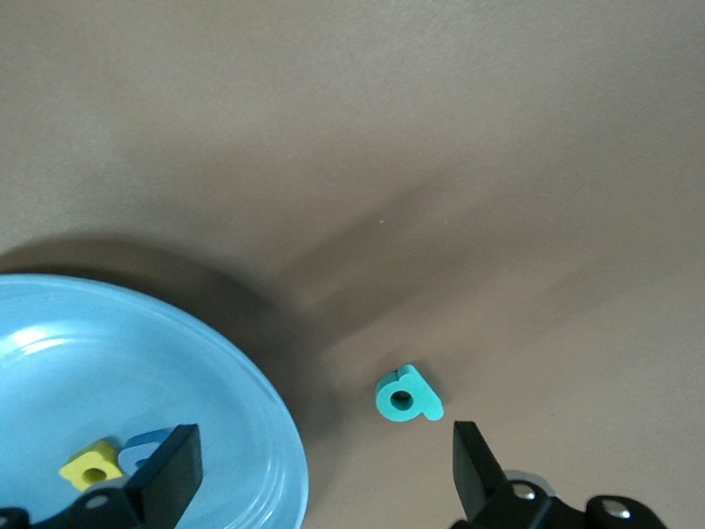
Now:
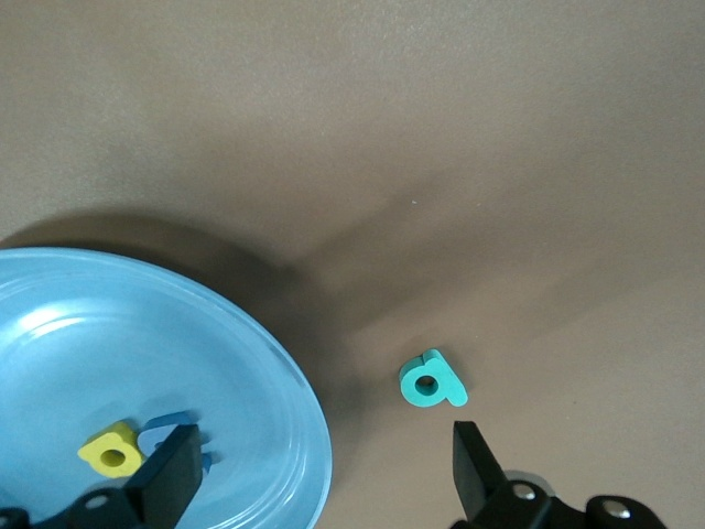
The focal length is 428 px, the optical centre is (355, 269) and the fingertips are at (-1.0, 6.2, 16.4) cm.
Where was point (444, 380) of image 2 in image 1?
[419, 394]
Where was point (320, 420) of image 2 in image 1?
[294, 435]
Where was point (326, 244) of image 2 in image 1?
[299, 262]
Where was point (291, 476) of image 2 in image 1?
[271, 491]
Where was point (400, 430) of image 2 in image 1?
[377, 444]
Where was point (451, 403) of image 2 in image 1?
[426, 418]
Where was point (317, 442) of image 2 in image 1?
[294, 457]
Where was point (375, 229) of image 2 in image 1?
[349, 246]
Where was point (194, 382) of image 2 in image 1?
[172, 401]
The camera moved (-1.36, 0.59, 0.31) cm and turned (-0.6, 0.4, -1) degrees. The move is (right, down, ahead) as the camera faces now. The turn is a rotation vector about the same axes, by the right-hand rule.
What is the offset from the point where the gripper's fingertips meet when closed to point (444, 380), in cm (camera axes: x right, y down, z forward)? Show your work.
In image 1: (419, 394)
Lens distortion: small
Corrected for the turn = (419, 394) rotated by (0.6, -0.4, 1) degrees = (414, 390)
Parallax in x = 414 - 444 = -30 px
Pixels from centre = 414 - 355 = 59 px
Depth = (focal length * move right - pixels from centre * move ahead) / parallax = (428 * (-1.36) - 59 * 0.31) / (-30) = (-582.08 - 18.29) / (-30) = -600.37 / (-30) = 20.0 cm
Right of the camera = (x - centre x) * depth / focal length = (444 - 355) * 20.0 / 428 = 4.2 cm
Down from the camera = (y - centre y) * depth / focal length = (380 - 269) * 20.0 / 428 = 5.2 cm
Offset = (right, down, depth) - fingertips = (4.2, 5.2, 20.0) - (-1.0, 6.2, 16.4) = (5.2, -1.0, 3.6) cm
Would closing now pinch that exact spot? no
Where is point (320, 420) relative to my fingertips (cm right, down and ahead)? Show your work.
In image 1: (294, 435)
Lens distortion: small
Corrected for the turn = (294, 435) rotated by (0.6, -0.4, 1) degrees = (288, 429)
Parallax in x = 288 - 320 = -32 px
Pixels from centre = 288 - 355 = -67 px
Depth = (focal length * move right - pixels from centre * move ahead) / parallax = (428 * (-1.36) - (-67) * 0.31) / (-32) = (-582.08 - (-20.77)) / (-32) = -561.31 / (-32) = 17.5 cm
Right of the camera = (x - centre x) * depth / focal length = (320 - 355) * 17.5 / 428 = -1.4 cm
Down from the camera = (y - centre y) * depth / focal length = (420 - 269) * 17.5 / 428 = 6.2 cm
Offset = (right, down, depth) - fingertips = (-1.4, 6.2, 17.5) - (-1.0, 6.2, 16.4) = (-0.4, 0.0, 1.1) cm
Would closing now pinch that exact spot? maybe
